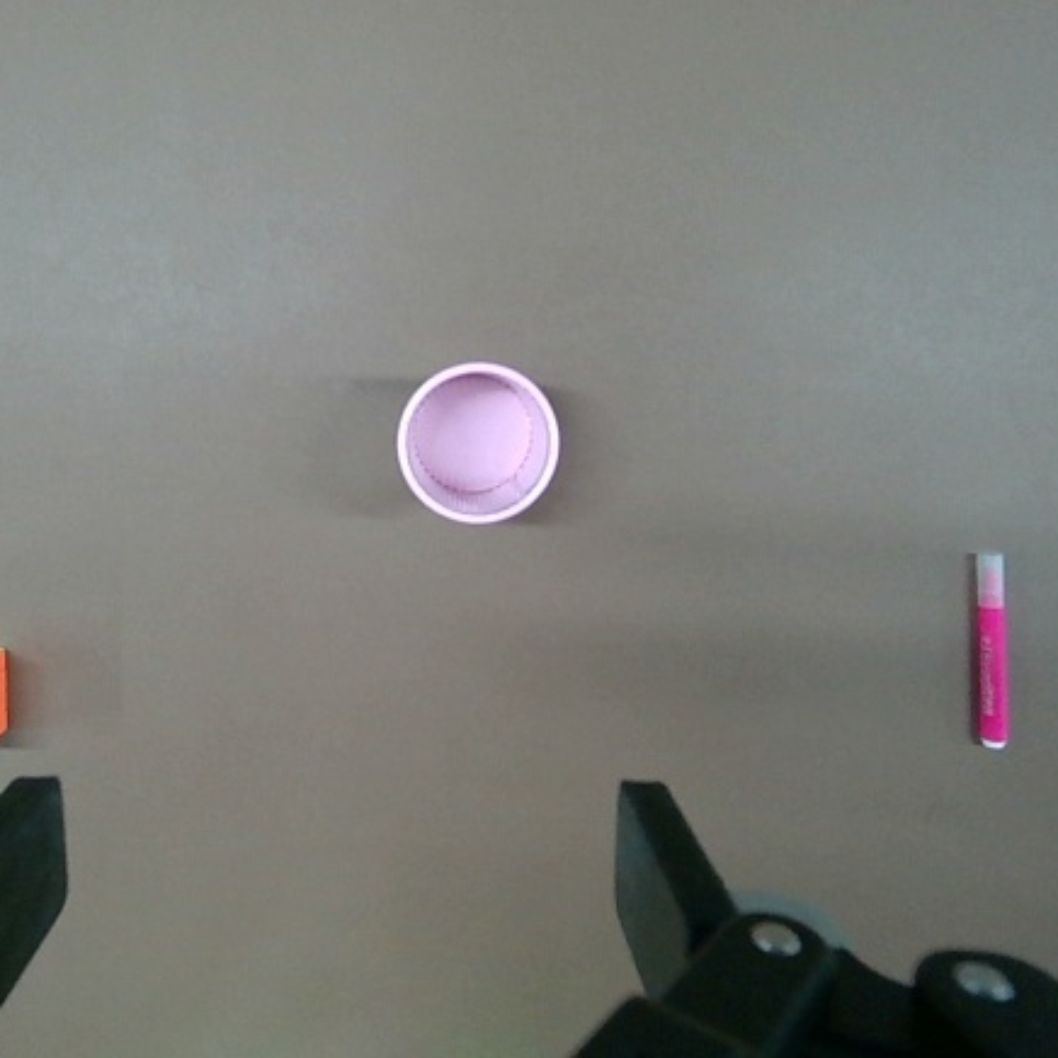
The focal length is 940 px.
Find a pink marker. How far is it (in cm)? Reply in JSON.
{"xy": [988, 561], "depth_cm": 61.8}
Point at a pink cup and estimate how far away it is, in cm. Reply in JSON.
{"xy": [476, 428], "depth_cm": 61.8}
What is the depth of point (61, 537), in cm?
64.3
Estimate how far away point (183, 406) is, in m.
0.630
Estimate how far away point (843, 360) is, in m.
0.610
